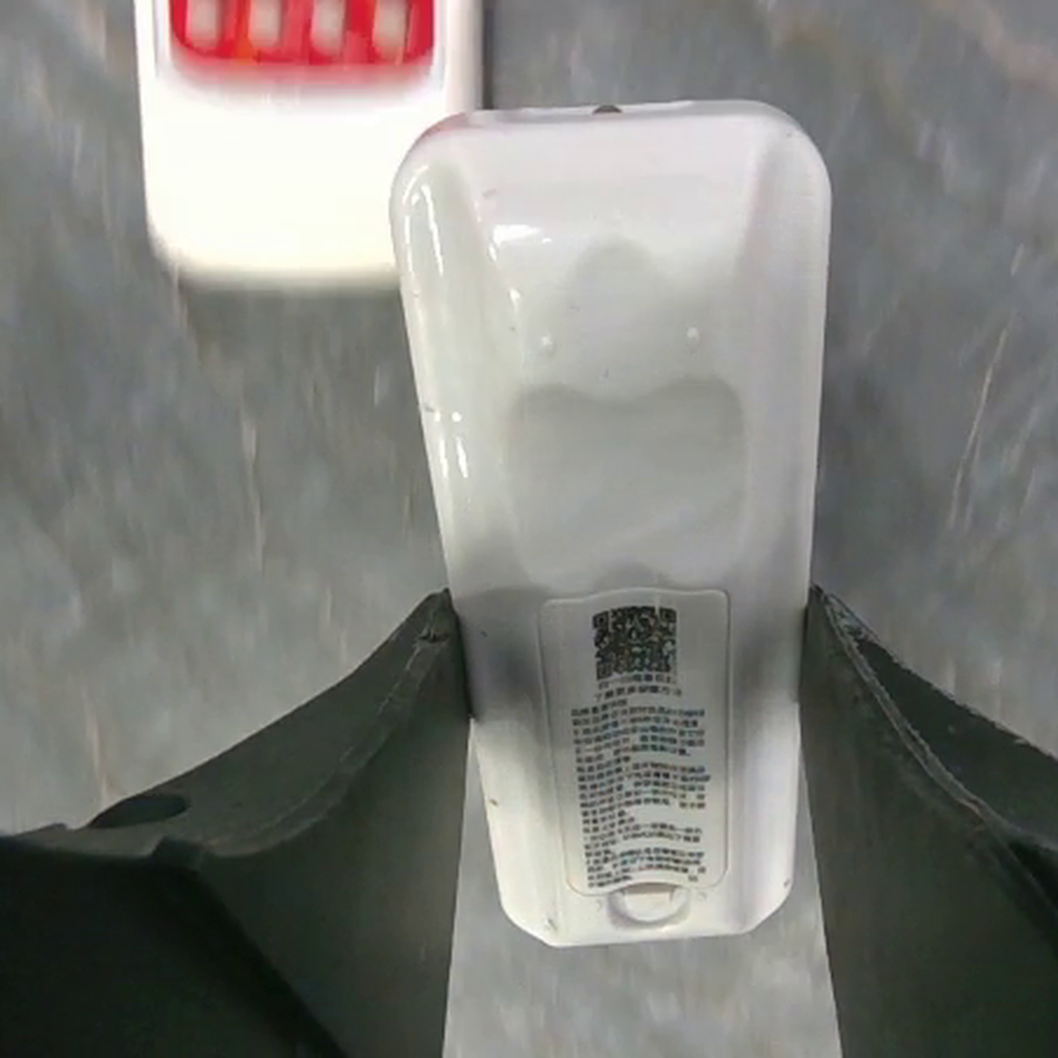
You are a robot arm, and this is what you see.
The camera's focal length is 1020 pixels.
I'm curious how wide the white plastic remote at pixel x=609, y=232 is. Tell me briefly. 4.7 centimeters or so.
